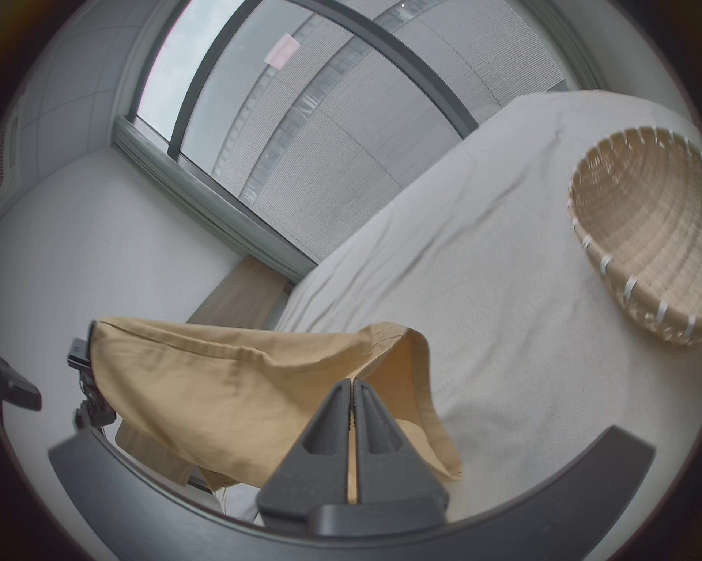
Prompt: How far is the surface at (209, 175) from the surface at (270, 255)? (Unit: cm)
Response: They're about 84.2 centimeters apart.

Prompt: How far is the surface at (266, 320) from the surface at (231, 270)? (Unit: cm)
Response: They're about 44.5 centimeters apart.

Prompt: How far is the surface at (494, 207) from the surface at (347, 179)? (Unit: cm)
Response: They're about 97.4 centimeters apart.

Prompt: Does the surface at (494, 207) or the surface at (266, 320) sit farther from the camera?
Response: It's the surface at (266, 320).

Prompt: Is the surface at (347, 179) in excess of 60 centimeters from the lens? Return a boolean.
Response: true

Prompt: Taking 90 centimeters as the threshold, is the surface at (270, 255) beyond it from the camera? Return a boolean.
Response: true

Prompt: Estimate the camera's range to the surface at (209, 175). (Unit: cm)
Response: Maybe 115.7 centimeters.

